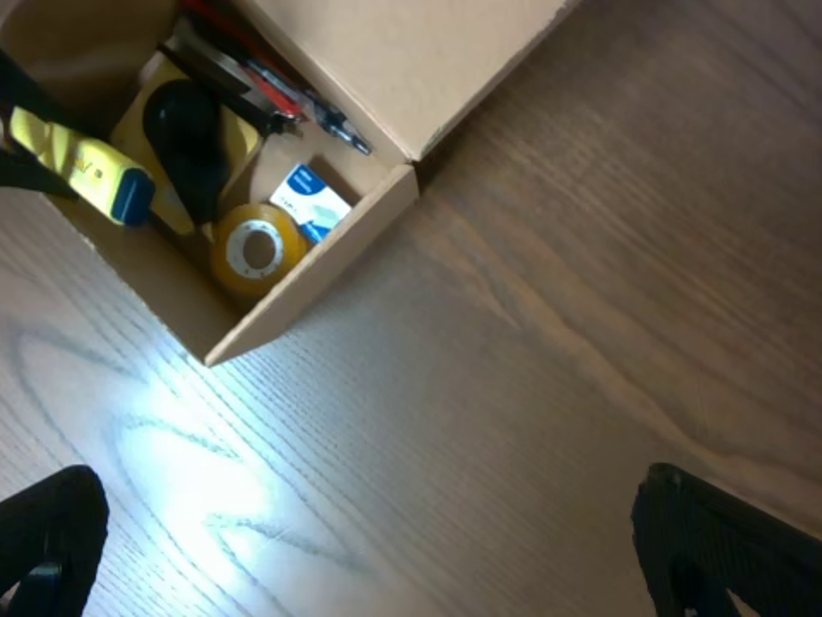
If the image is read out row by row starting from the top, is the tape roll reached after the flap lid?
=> yes
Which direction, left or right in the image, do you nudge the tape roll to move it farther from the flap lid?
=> left
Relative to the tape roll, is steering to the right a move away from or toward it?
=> away from
